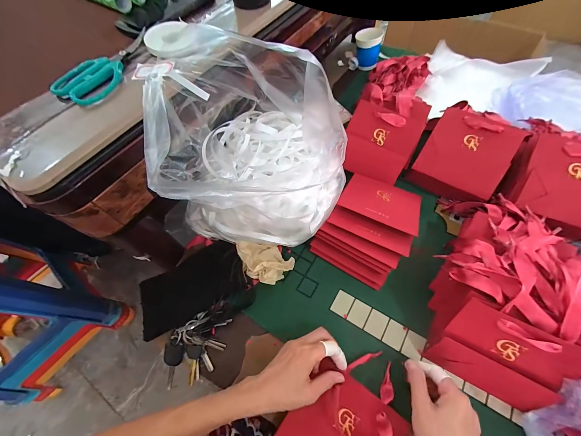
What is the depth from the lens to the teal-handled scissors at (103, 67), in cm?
35.0
